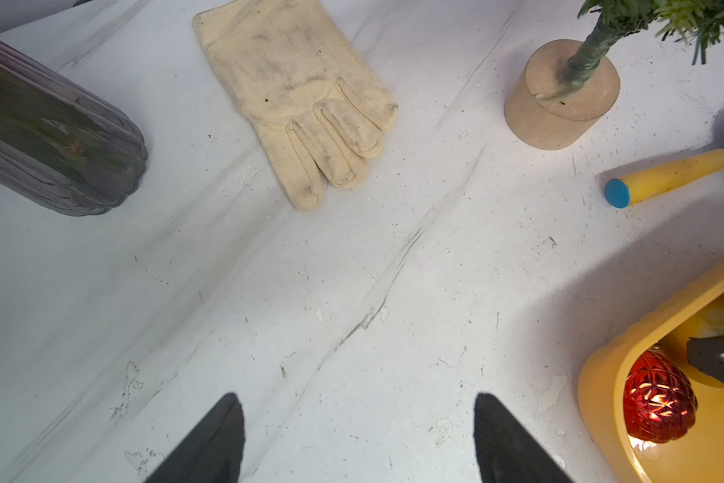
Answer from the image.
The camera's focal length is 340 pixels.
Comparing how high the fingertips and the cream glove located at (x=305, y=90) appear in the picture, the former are lower.
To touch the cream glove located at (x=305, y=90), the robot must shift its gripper 0.058 metres left, 0.046 metres up and 0.298 metres forward.
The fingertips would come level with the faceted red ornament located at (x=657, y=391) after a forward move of 0.090 metres.
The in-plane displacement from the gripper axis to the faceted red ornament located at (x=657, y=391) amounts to 0.197 metres right and 0.108 metres down.
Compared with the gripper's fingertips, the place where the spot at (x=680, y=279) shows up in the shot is higher.
